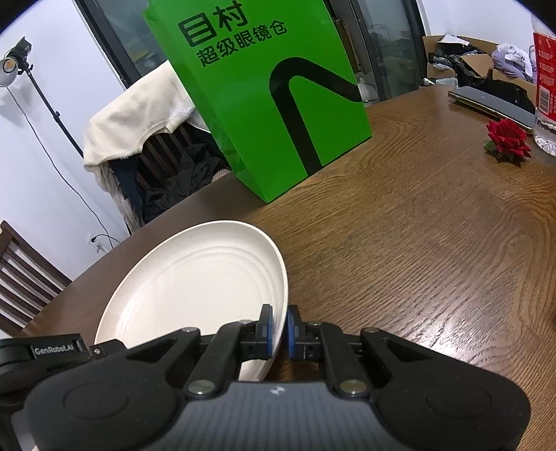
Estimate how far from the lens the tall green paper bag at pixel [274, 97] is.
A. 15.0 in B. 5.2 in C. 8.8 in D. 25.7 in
C. 8.8 in
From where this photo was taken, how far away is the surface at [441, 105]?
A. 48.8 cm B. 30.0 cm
B. 30.0 cm
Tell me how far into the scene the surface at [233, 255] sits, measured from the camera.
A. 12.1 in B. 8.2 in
B. 8.2 in
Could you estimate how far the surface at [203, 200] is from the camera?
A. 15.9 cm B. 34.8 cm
B. 34.8 cm
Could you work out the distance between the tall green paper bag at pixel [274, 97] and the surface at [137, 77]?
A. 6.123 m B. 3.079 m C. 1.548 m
C. 1.548 m
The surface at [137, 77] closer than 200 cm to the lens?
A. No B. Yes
B. Yes
